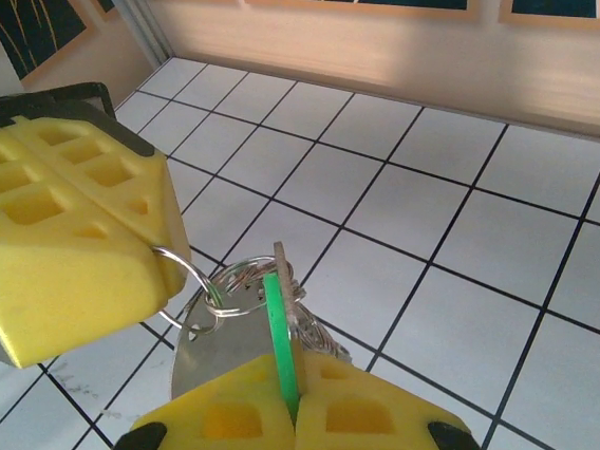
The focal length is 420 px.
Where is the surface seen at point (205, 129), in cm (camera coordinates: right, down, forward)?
(-14.2, -14.3, 61.9)

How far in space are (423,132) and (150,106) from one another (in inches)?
18.01

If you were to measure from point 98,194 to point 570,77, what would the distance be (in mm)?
477

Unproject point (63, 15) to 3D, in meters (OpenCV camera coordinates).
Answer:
(-0.386, -0.343, 0.663)

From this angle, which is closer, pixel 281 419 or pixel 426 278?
pixel 281 419

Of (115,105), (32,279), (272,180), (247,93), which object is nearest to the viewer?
(32,279)

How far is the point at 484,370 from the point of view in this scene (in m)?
0.336

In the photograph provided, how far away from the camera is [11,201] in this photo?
83 mm

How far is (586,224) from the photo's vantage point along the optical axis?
0.383 m

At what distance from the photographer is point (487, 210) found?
0.418 metres

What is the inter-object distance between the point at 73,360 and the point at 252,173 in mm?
298

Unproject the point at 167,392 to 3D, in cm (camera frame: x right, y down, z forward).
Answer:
(-12.7, 16.0, 39.4)

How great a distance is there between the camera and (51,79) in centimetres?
67.6

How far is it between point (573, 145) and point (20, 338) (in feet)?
1.637

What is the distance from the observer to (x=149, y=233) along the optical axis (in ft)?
0.277

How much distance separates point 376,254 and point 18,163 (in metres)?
0.361

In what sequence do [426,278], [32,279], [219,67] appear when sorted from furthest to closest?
[219,67] → [426,278] → [32,279]

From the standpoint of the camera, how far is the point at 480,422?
31.7cm

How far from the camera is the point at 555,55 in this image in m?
0.413

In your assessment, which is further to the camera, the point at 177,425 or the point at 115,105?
the point at 115,105

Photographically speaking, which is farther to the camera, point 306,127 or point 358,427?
point 306,127

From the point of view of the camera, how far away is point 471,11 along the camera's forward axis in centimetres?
42.6

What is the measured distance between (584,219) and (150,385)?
0.438m
